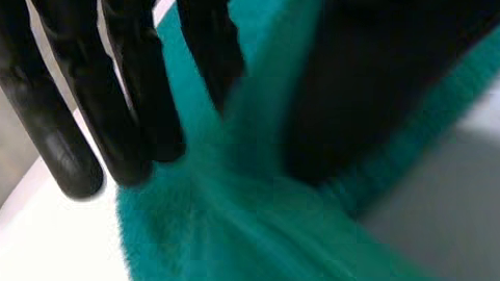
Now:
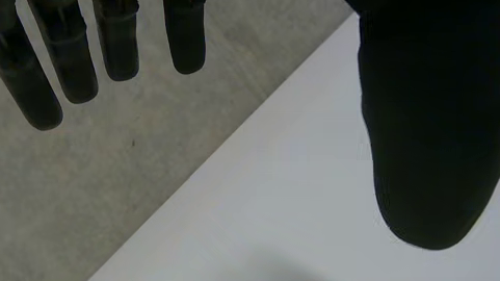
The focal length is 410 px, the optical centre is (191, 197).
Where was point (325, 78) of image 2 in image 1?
out of view
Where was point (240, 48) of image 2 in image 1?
out of view
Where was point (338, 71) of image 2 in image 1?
out of view
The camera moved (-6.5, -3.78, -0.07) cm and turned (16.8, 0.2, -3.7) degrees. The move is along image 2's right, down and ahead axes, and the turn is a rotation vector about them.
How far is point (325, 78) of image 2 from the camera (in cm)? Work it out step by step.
Same point in image 1: out of view, so can't triangulate
Estimated depth ≈ 53.9 cm
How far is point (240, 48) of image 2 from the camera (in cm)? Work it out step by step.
Same point in image 1: out of view, so can't triangulate
Estimated depth ≈ 64.2 cm
